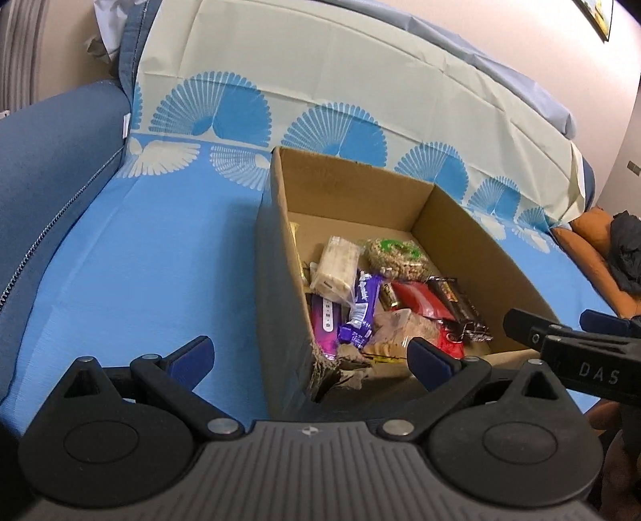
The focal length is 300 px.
Q: How far away from the viewer does the spot at pixel x=472, y=242 sit? Answer in centimeters.
A: 38.1 cm.
Q: How far away from the viewer does the spot at pixel x=118, y=75 sit? Answer in centimeters.
A: 44.0 cm.
Q: How far away from the viewer does the spot at pixel x=112, y=121 sit? Answer in centimeters.
A: 41.1 cm.
Q: How far away from the viewer does the spot at pixel x=522, y=98 sit? Answer in centimeters.
A: 71.1 cm.
